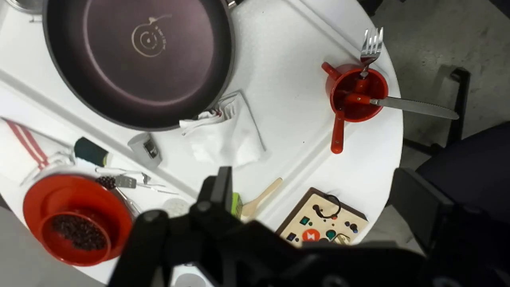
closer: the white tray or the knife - the knife
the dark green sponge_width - 44 millimeters
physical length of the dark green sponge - 73 millimeters
